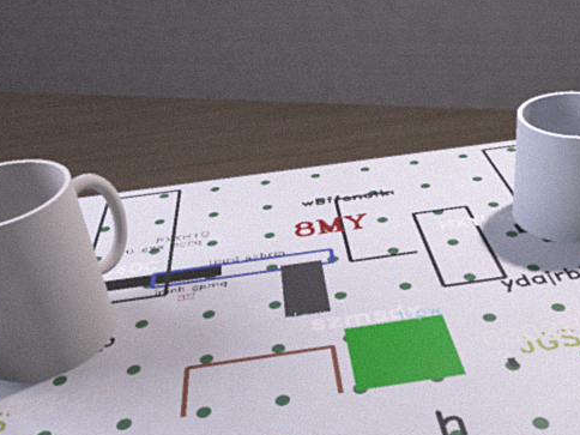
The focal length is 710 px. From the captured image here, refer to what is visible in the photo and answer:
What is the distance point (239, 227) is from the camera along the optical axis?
1.989 ft

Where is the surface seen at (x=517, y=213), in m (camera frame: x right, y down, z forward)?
(0.180, -0.003, 0.555)

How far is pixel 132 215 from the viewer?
2.121ft

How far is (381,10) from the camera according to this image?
2815 mm

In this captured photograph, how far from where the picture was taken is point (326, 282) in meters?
0.523

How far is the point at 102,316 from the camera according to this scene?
0.488 m

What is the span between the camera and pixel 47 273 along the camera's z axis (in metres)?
0.441

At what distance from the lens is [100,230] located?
0.629 meters

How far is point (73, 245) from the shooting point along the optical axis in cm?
45.4

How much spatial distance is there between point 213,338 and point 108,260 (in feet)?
0.340

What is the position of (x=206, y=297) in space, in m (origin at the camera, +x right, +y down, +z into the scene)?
(-0.061, 0.059, 0.525)

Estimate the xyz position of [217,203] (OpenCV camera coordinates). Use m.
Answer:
(-0.065, -0.013, 0.647)

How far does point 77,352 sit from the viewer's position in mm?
473
